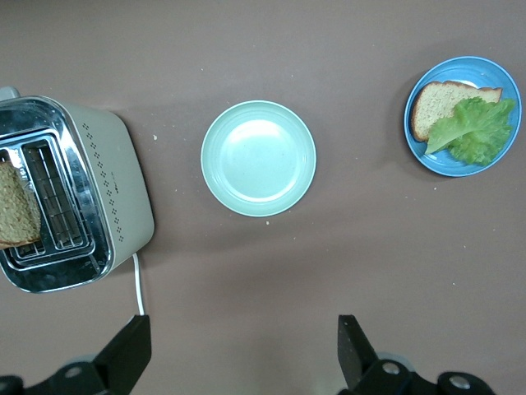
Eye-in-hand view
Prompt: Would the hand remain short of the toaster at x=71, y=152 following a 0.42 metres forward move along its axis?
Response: no

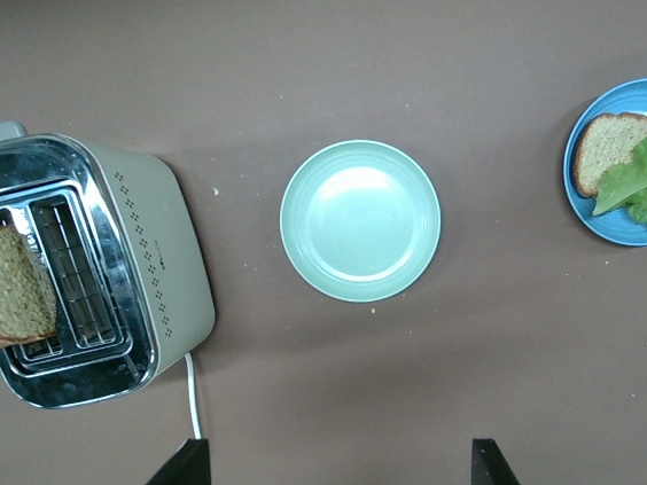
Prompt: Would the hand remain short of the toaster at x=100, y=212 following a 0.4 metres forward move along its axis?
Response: no

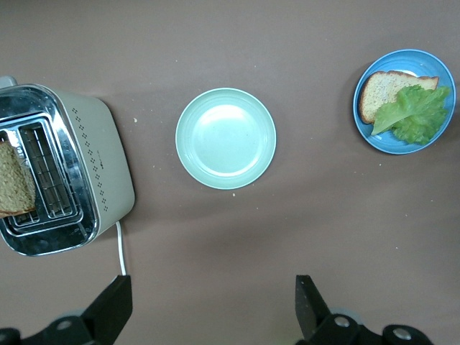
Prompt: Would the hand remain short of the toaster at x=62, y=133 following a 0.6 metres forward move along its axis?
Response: no

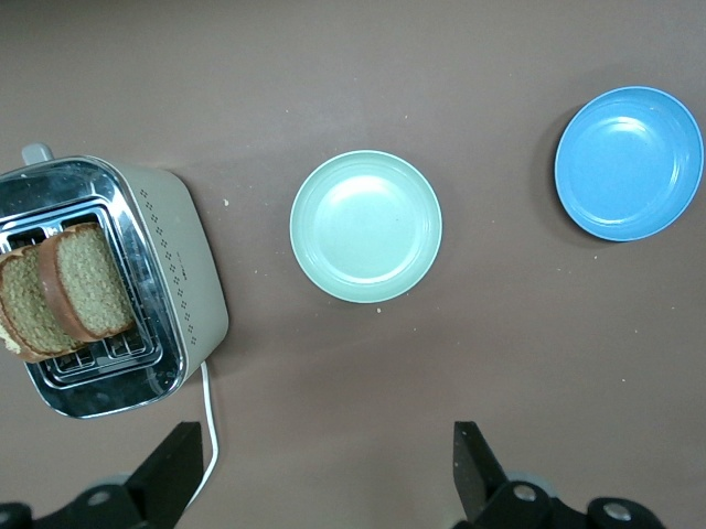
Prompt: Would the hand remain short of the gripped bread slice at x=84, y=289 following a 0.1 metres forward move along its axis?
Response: yes

